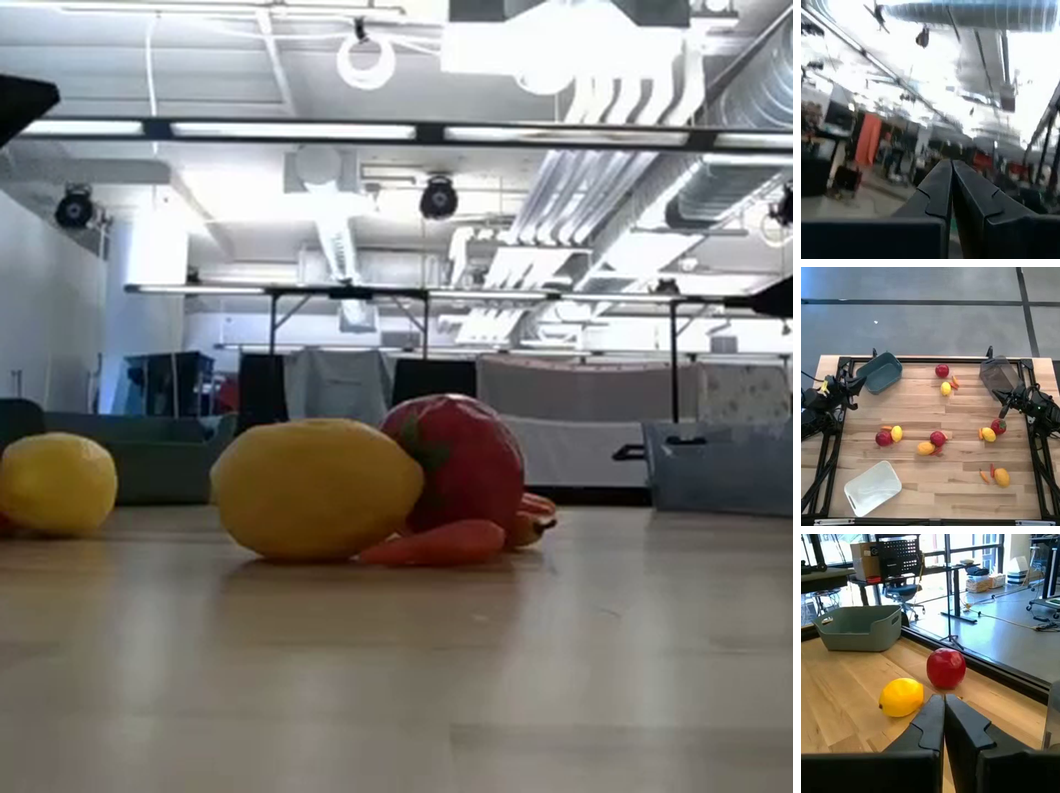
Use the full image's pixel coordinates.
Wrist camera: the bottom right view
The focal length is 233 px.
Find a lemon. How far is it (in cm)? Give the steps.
Position in the image: (902, 696)
Edges: (879, 697), (924, 697)
Span in pixels = 924 - 879 = 45 px
Physical span ≈ 6.3 cm
Distance = focal length × physical span / span in pixels = 233 × 6.3 / 45 = 32.6 cm
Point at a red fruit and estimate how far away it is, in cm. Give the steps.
Position in the image: (947, 668)
Edges: (946, 647), (946, 689)
Span in pixels = 689 - 647 = 42 px
Physical span ≈ 6.9 cm
Distance = focal length × physical span / span in pixels = 233 × 6.9 / 42 = 38.3 cm
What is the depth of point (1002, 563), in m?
4.80
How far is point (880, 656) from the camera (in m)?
0.53
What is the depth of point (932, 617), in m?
3.79
